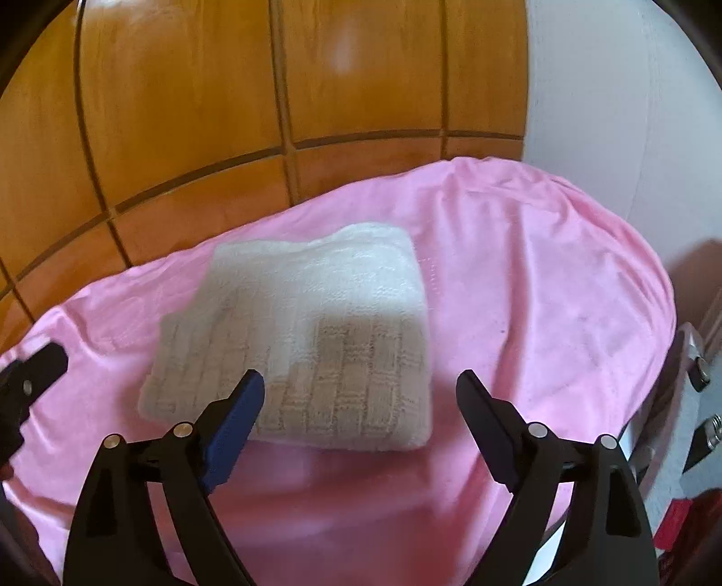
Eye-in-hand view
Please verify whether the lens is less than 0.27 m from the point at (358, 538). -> Yes
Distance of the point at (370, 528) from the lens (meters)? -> 0.14 m
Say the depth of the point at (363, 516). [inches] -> 6 in
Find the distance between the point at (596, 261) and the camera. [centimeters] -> 37 cm
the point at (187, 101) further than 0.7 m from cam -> No
